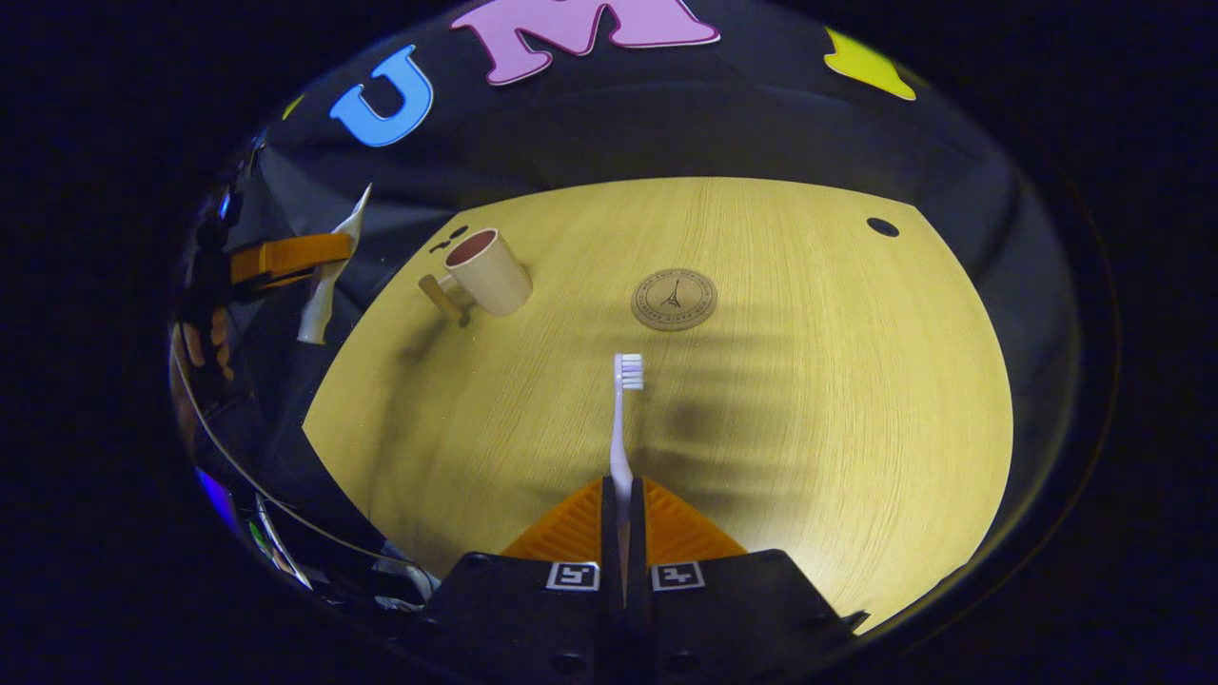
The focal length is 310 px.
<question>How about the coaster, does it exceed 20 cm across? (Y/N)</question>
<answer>N</answer>
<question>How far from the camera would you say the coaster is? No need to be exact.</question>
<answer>32 cm</answer>
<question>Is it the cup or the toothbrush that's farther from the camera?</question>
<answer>The cup</answer>
